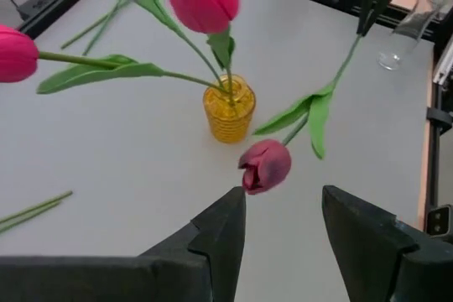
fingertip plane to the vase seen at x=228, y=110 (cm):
27
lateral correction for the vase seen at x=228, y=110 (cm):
left: 5
